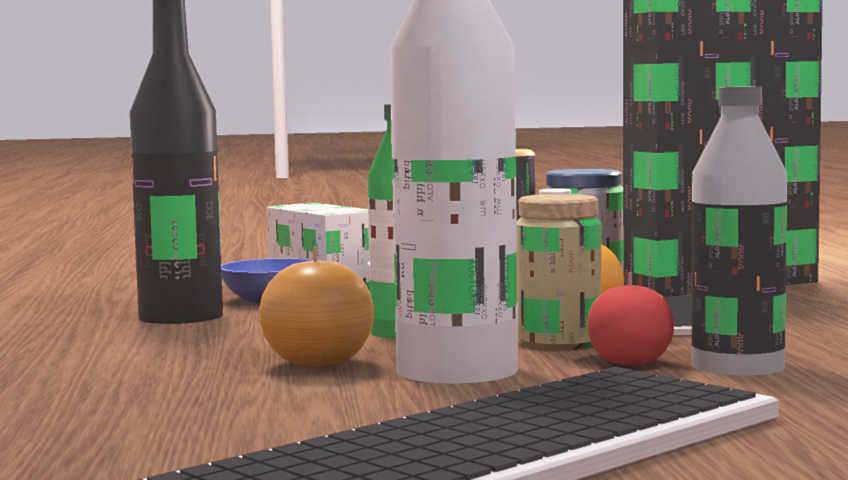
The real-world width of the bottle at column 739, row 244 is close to 65 mm.
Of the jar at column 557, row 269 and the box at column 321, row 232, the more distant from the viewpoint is the box.
